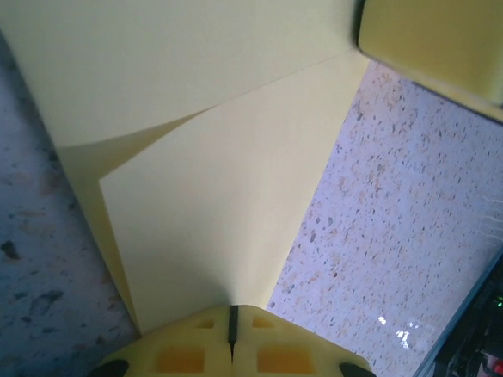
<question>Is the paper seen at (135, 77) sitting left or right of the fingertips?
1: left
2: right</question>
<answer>1: left</answer>
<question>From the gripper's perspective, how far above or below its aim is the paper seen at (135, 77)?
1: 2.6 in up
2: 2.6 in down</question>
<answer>1: 2.6 in up</answer>
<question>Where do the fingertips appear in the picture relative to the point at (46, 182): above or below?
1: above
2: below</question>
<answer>2: below</answer>
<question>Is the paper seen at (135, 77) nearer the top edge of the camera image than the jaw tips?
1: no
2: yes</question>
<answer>2: yes</answer>
